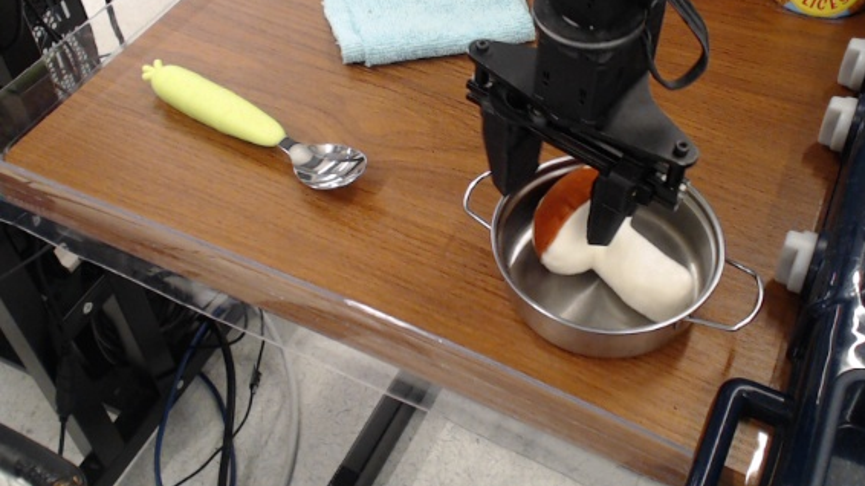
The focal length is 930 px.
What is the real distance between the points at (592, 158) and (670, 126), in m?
0.04
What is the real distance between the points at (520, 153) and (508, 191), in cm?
2.0
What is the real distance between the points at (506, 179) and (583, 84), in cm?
7.8
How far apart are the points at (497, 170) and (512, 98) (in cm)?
3.8
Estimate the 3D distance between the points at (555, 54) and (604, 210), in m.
0.07
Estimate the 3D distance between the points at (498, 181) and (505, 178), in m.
0.006
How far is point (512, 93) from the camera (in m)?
0.37
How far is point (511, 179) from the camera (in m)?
0.40
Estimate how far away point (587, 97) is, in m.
0.34
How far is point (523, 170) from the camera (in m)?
0.41
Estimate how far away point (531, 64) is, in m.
0.37
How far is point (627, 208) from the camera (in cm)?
36.0
